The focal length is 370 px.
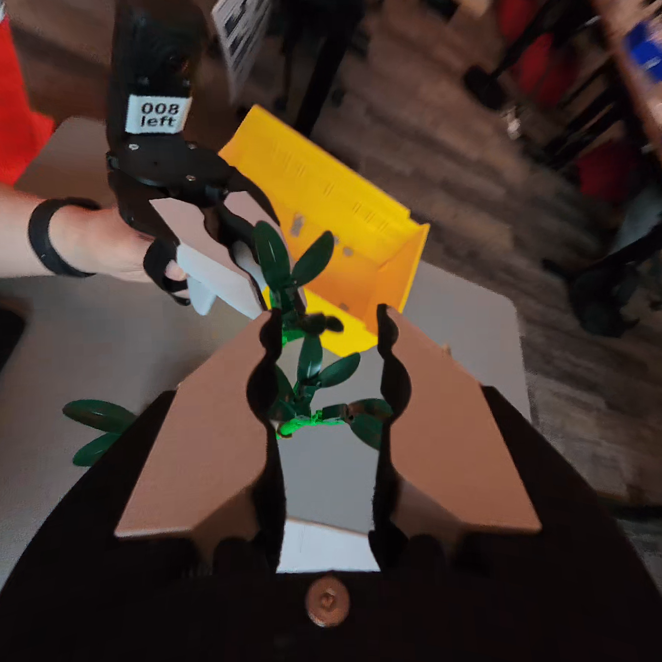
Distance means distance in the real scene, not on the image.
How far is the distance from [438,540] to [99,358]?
406mm

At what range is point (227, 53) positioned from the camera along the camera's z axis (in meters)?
1.143

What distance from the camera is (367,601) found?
0.160ft

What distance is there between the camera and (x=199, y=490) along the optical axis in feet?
0.224

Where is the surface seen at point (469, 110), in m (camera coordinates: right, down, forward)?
(0.955, -1.510, 2.608)

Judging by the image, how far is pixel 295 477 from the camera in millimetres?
406

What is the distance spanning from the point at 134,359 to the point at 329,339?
22.0 cm

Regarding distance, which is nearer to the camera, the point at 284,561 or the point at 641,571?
the point at 641,571

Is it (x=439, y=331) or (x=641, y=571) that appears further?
(x=439, y=331)

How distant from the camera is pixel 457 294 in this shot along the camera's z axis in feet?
2.137

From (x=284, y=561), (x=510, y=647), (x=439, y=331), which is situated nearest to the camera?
(x=510, y=647)

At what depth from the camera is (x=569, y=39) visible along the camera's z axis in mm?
2814

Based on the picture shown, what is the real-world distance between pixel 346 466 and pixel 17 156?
128.4 centimetres

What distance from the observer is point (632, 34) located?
2062mm

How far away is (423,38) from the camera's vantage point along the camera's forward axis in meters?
2.774

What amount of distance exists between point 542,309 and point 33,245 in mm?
2182

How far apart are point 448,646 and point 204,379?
0.076 m

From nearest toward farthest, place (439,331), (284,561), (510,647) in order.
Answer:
(510,647) < (284,561) < (439,331)

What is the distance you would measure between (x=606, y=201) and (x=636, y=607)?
12.182 ft

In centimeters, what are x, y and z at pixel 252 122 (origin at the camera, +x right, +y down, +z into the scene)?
(-10.3, -27.0, 49.6)

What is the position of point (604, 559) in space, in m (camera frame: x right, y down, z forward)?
(0.043, 0.036, 0.057)

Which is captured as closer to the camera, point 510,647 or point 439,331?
point 510,647

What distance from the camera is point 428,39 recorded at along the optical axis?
279.7 cm
